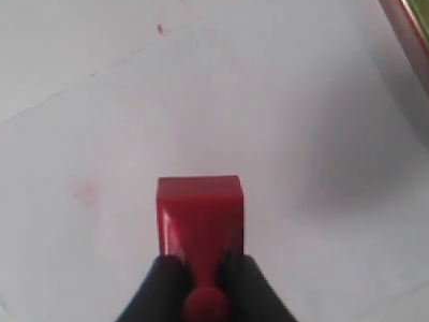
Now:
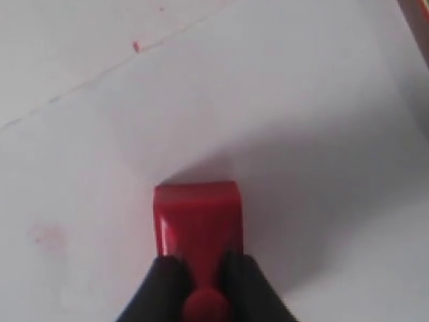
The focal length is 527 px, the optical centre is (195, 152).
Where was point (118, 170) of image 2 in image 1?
[143, 134]
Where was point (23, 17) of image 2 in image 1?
[69, 6]
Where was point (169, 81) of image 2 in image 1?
[187, 58]
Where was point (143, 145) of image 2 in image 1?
[164, 113]
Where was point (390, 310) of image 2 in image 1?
[378, 262]
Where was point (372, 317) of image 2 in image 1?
[362, 268]
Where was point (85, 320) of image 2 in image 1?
[113, 266]
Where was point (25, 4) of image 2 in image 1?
out of view
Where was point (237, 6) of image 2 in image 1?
out of view
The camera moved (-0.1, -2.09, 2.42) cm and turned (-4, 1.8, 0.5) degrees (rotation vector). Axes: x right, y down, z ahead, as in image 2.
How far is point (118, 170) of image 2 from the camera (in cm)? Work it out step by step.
Same point in image 1: (143, 134)
Lens distortion: small
Corrected for the turn = (143, 134) rotated by (4, -1.8, -0.5) degrees = (126, 97)
Parallax in y = 97 - 170 = -73 px
Pixels from centre = 97 - 152 = -55 px
Depth = (focal length * move down - pixels from centre * move ahead) / parallax = (527 * (-2.09) - (-55) * 2.42) / (-73) = (-1101.43 - (-133.1)) / (-73) = -968.33 / (-73) = 13.3 cm
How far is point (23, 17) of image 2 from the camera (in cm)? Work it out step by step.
Same point in image 1: (69, 6)
Lens distortion: small
Corrected for the turn = (69, 6) rotated by (4, -1.8, -0.5) degrees = (47, -35)
Parallax in y = -35 - 17 = -52 px
Pixels from centre = -35 - 152 = -187 px
Depth = (focal length * move down - pixels from centre * move ahead) / parallax = (527 * (-2.09) - (-187) * 2.42) / (-52) = (-1101.43 - (-452.54)) / (-52) = -648.89 / (-52) = 12.5 cm
